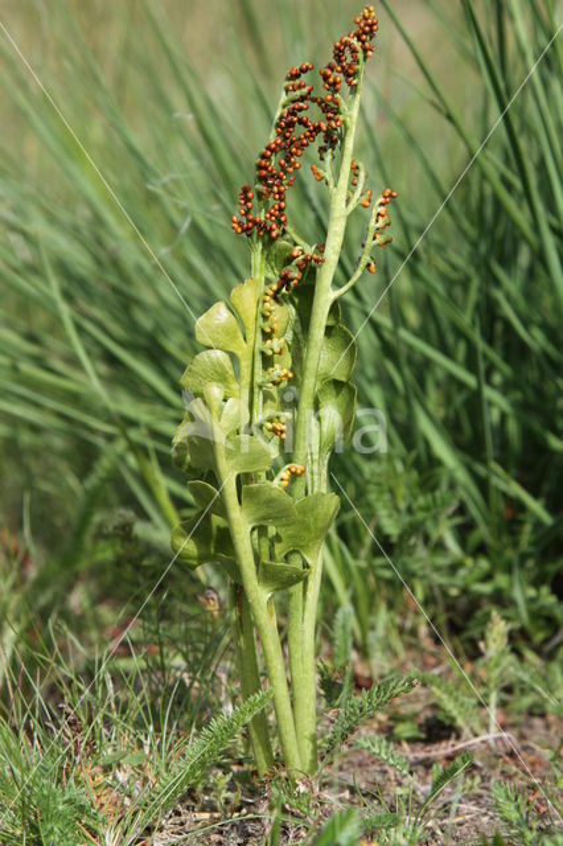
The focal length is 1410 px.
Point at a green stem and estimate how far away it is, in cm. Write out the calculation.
Position in the image: (300, 452)
Endpoints: (305, 769), (358, 82)
Apparent span = sqrt((358 - 305)^2 + (769 - 82)^2) = 689 px
Actual span ≈ 11.5 cm
Distance = focal length * actual span / apparent span = 1410 * 11.5 / 689 = 23.5 cm
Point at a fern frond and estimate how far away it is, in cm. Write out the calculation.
Position in the image: (205, 752)
Endpoints: (144, 817), (264, 690)
Apparent span = sqrt((264 - 144)^2 + (817 - 690)^2) = 175 px
Actual span ≈ 2.8 cm
Distance = focal length * actual span / apparent span = 1410 * 2.8 / 175 = 22.6 cm
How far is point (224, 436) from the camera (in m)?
0.220
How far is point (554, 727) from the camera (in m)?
0.299
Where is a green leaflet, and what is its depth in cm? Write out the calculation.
Position in the image: (335, 413)
Endpoints: (327, 456), (338, 382)
Apparent span = sqrt((338 - 327)^2 + (456 - 382)^2) = 75 px
Actual span ≈ 1.3 cm
Distance = focal length * actual span / apparent span = 1410 * 1.3 / 75 = 24.4 cm
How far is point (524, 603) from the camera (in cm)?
31.2
